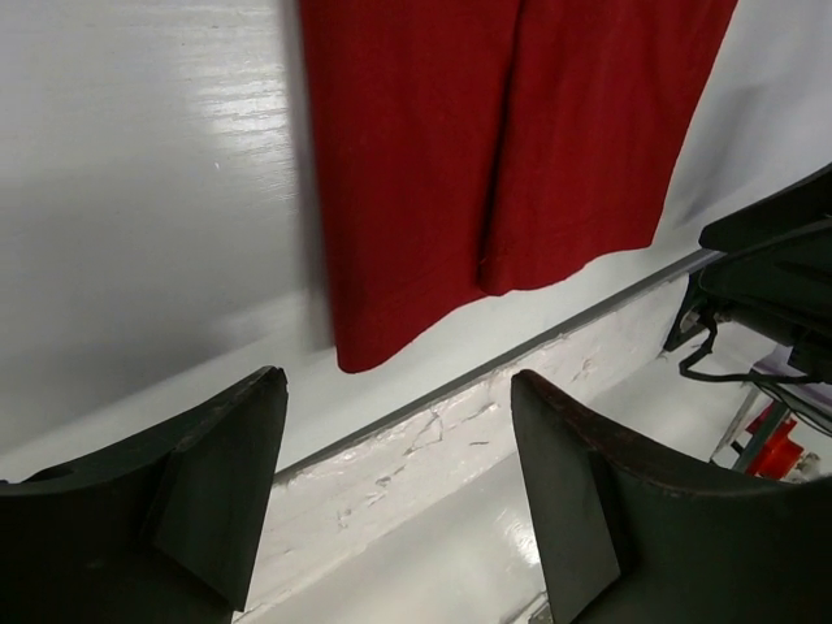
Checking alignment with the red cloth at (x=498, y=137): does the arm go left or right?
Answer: right
